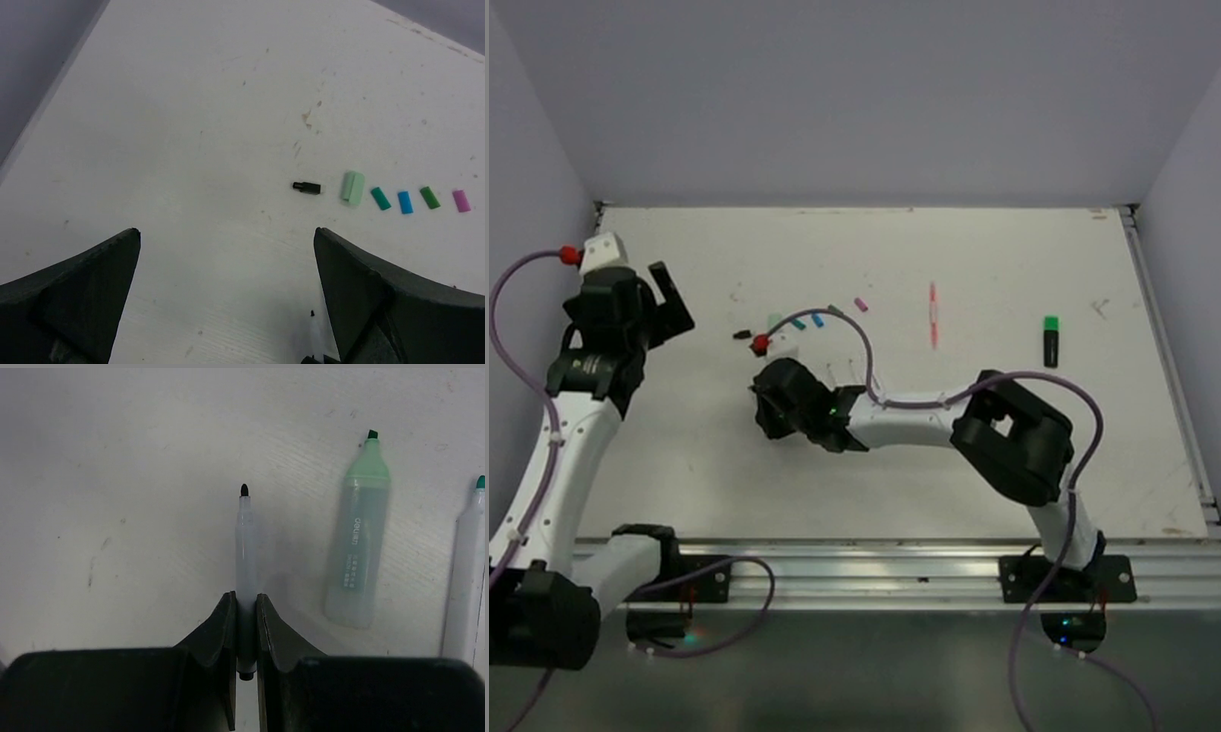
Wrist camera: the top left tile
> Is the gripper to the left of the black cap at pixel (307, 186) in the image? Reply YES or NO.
YES.
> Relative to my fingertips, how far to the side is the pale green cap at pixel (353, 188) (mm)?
Right by 145 millimetres.
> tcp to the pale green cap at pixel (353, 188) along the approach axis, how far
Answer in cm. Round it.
17 centimetres.
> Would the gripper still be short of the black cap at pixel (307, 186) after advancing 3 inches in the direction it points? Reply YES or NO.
YES.
